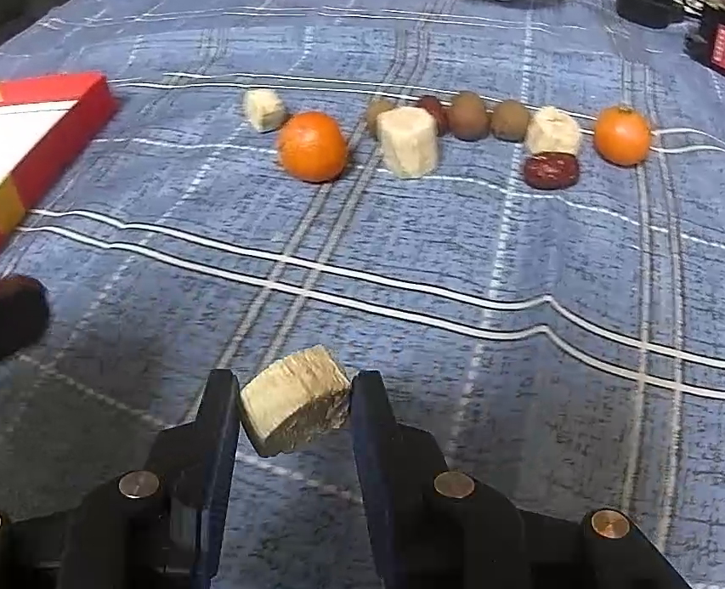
Which one is more distant from the lens: pixel (148, 153) or pixel (459, 515)? Answer in a sentence. Answer: Pixel (148, 153) is farther.
Say the depth of pixel (679, 86). In cm, please. Tell me briefly. Answer: 28.6 centimetres, roughly.
Find the distance between pixel (218, 106) and the camera. In cm, please. Tell me briefly. Answer: Somewhere near 30.7 centimetres.
Estimate depth: pixel (690, 367). In cm, please. Answer in a sentence. Answer: It's roughly 17.0 centimetres from the lens.
What is the distance between the camera and pixel (514, 275)? In cm, please. Tell me briefly. Answer: Depth: 20.6 centimetres.
Guess how far pixel (417, 243) is from the lens. In cm, please. Tell me briefly. Answer: 22.3 centimetres or so.
Measure the straight-line distance from pixel (459, 515) to pixel (690, 367). In cm, please. Tell me briefly. Answer: roughly 14.8 centimetres
